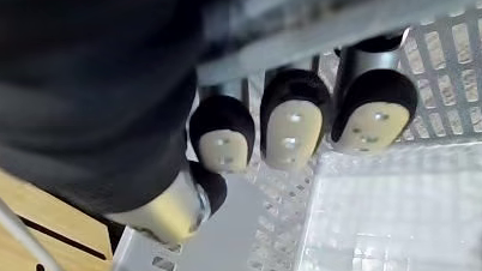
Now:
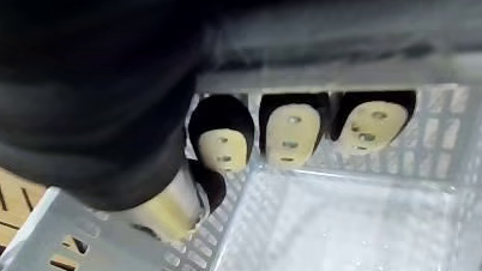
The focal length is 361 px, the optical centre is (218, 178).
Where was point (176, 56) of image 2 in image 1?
on the gripper
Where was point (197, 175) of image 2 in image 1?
on the gripper
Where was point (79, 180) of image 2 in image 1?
on the gripper
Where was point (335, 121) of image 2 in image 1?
on the gripper
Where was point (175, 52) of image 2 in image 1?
on the gripper
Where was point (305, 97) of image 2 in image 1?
on the gripper
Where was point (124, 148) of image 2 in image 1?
on the gripper
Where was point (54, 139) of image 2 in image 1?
on the gripper
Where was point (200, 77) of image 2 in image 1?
on the gripper
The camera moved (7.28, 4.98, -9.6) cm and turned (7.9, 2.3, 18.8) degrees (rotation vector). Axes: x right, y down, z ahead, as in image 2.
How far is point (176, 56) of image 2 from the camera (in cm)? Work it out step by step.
In image 1: it moves with the camera, so can't triangulate
Depth by eye ~ 6.3 cm
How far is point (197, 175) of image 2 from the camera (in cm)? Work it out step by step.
In image 1: it moves with the camera, so can't triangulate
Depth by eye ~ 11.2 cm
